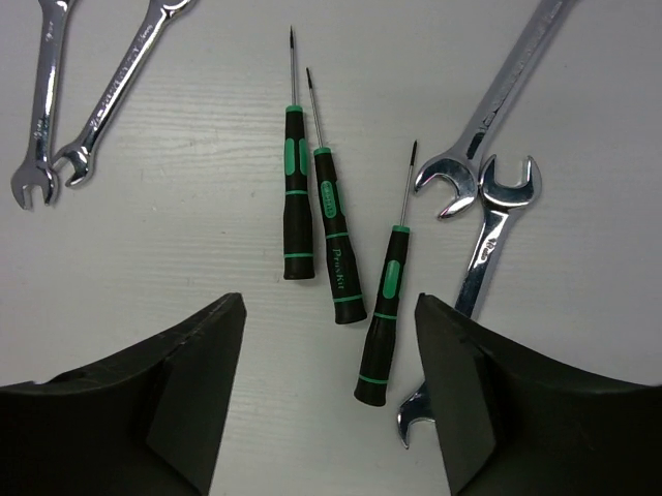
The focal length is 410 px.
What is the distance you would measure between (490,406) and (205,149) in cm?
21.2

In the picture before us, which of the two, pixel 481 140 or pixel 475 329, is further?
pixel 481 140

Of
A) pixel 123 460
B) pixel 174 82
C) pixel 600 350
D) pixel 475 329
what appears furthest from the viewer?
pixel 174 82

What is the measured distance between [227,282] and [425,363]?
14.1cm

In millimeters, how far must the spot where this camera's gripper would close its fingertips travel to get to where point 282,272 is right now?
89

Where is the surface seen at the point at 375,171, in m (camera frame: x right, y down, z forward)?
(0.027, -0.042, 0.228)

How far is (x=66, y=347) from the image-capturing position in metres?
0.25

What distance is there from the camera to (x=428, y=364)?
0.13 m

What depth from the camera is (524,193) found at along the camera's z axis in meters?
0.22

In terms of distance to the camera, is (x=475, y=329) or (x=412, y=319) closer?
(x=475, y=329)

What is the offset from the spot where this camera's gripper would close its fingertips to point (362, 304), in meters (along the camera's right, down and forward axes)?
(0.019, 0.010, 0.071)

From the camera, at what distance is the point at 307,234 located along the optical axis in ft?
0.72

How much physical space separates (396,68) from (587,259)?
0.15m

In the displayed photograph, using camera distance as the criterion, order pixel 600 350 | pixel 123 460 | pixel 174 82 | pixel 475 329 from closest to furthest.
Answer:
pixel 123 460 → pixel 475 329 → pixel 600 350 → pixel 174 82

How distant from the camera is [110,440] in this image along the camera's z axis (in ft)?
0.20

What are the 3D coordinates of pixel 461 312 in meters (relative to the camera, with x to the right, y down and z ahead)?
(0.073, 0.036, 0.221)

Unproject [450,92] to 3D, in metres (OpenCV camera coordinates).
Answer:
(0.068, -0.085, 0.223)

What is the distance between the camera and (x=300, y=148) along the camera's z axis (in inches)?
8.83

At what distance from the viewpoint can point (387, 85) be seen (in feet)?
0.74

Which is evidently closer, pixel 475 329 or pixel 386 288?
pixel 475 329

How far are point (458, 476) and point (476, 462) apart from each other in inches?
0.65

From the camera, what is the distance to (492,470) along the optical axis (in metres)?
0.08

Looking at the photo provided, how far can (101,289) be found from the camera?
0.812 feet

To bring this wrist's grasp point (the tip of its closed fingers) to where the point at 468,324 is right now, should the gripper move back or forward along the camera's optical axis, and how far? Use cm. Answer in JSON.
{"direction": "back", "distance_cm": 4.3}

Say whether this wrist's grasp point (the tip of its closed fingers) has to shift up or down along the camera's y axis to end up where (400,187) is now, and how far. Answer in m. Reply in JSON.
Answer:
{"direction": "up", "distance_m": 0.054}

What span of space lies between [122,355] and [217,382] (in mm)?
34

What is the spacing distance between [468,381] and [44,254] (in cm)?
26.4
